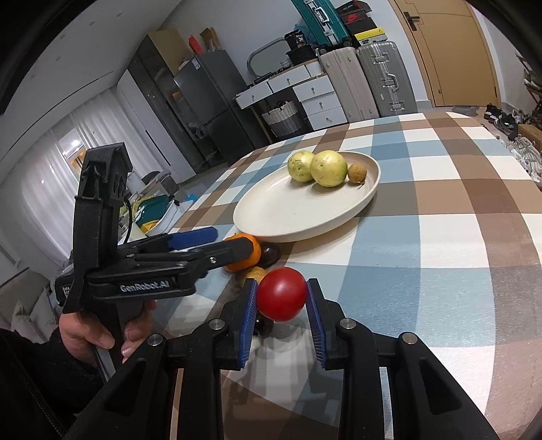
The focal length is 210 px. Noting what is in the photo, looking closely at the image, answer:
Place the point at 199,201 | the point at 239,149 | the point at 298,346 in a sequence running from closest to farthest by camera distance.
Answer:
the point at 298,346 < the point at 199,201 < the point at 239,149

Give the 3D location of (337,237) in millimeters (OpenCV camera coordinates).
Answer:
(59, 3, 212)

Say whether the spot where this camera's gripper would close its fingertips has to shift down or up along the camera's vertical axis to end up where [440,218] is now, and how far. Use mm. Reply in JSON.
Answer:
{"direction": "up", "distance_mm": 52}

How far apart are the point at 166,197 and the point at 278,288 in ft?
3.227

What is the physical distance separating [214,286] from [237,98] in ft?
7.367

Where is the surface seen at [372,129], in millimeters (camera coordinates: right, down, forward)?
(203, -233, 389)

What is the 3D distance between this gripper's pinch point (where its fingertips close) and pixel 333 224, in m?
0.089

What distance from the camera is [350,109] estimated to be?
154.1cm

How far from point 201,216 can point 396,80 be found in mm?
1760

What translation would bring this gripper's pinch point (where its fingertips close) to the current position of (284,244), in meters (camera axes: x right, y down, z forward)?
(0.003, -0.025, 0.112)

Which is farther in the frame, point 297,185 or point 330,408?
point 297,185

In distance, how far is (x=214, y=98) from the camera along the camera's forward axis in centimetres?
187.9

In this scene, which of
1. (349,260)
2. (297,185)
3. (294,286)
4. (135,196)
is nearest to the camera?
(294,286)

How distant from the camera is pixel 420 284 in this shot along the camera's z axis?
133mm

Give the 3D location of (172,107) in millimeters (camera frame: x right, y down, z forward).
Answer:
(-1591, -1873, 2333)

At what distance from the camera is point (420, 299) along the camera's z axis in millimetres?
124

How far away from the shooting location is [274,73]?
165.3cm

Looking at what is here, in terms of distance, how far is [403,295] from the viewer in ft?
0.441

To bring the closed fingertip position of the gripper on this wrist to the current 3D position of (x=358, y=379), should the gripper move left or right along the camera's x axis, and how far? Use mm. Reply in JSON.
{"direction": "right", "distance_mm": 23}

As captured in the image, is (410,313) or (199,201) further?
(199,201)

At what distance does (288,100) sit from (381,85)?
39.64 inches

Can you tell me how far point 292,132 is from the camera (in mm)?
1957

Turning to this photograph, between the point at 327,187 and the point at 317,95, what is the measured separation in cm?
177.2

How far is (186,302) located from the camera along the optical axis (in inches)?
9.64

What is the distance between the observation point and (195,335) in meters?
0.069

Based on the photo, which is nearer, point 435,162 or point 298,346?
point 298,346

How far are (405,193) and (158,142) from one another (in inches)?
147.98
